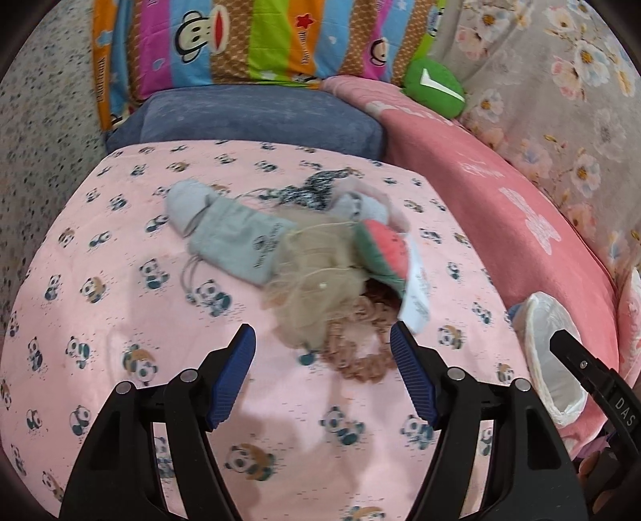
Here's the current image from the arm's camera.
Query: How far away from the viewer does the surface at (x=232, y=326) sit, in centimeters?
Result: Around 19.3 cm.
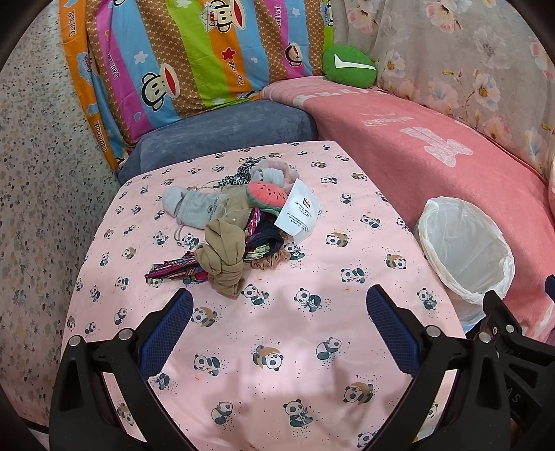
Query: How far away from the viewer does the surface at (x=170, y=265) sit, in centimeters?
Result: Around 28.1 cm.
